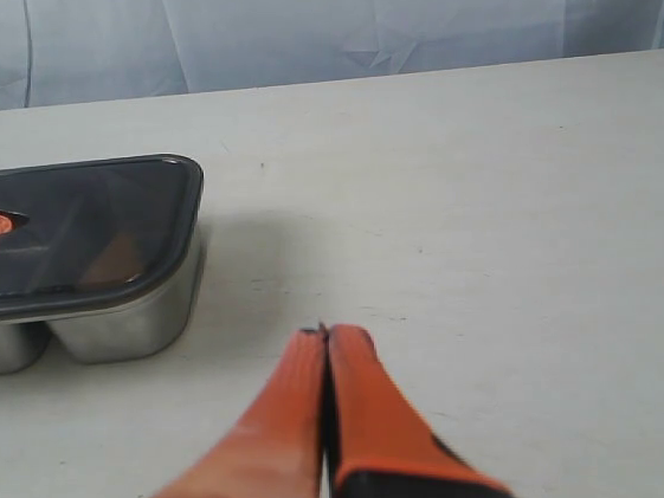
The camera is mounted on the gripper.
| farther target (point <15, 221>, point <453, 65>) | point <453, 65> |
| camera range to point <10, 298> | 12 inches |
| measured distance point <182, 125> to point <15, 221> | 10 inches |
| farther of point <182, 125> and point <168, 212> | point <182, 125> |
| depth reading for point <466, 302> | 15 inches |
